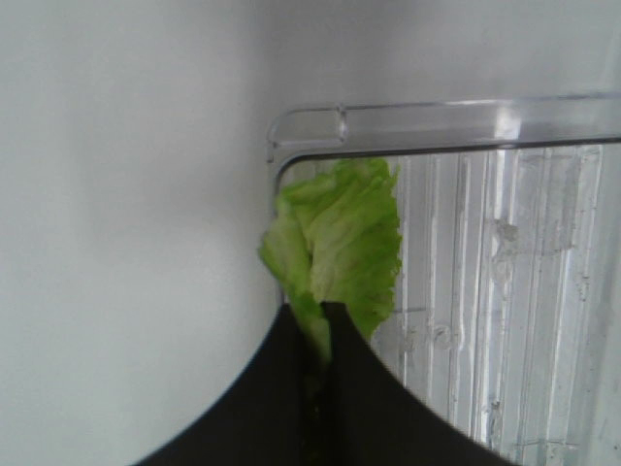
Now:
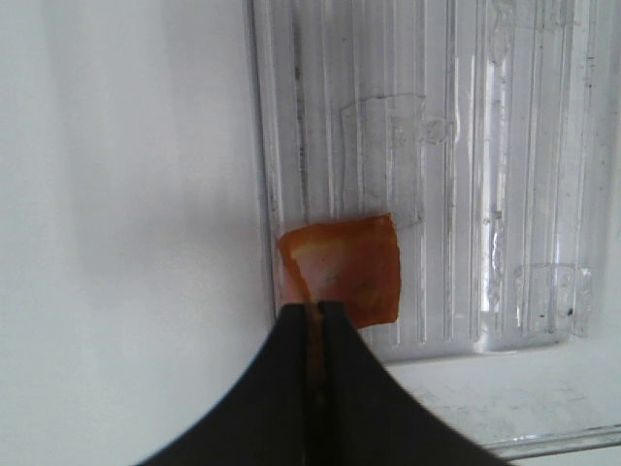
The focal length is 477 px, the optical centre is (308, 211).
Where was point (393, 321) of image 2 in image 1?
out of view
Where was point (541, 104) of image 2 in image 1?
[538, 315]
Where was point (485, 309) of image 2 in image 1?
out of view
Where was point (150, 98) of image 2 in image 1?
[191, 322]
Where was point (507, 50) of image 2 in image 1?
[509, 274]
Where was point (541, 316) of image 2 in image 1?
out of view
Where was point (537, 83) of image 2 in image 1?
[535, 299]
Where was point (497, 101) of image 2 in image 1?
[498, 313]
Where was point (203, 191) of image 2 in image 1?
hidden
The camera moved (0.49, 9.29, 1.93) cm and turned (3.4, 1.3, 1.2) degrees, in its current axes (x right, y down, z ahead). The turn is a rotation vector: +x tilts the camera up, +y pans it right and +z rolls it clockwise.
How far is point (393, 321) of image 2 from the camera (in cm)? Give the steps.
In image 1: out of view, so can't triangulate
Estimated depth ~ 18.4 cm
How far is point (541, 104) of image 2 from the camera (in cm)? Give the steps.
In image 1: (538, 315)
Lens distortion: small
Corrected for the turn = (538, 315) rotated by (-3.4, -1.3, -1.2) degrees = (530, 339)
Parallax in y = 339 - 104 = 235 px
Pixels from centre = 339 - 211 = 128 px
Depth = (focal length * move down - pixels from centre * move ahead) / parallax = (477 * 9.29 - 128 * 1.93) / 235 = (4431.33 - 247.04) / 235 = 4184.29 / 235 = 17.8 cm
